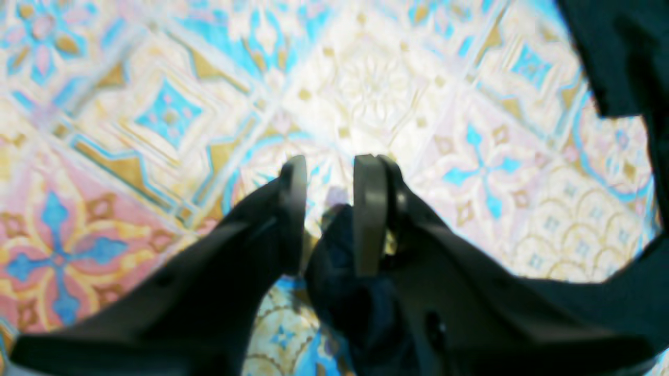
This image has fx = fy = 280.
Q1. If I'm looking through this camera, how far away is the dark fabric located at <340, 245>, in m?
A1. Around 0.163 m

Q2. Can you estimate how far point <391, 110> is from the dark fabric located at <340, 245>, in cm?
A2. Around 9.2 cm

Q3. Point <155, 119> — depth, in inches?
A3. Around 6.2 in

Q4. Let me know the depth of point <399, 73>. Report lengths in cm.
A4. Around 18.9 cm

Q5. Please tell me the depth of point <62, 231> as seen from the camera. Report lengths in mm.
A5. Around 142 mm

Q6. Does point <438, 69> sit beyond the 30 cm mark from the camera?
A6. No

